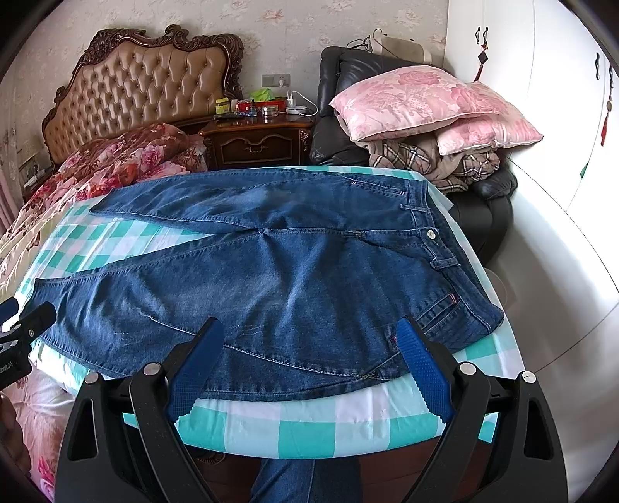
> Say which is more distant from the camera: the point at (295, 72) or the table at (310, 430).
the point at (295, 72)
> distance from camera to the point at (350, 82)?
~967 mm
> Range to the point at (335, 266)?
~331 mm
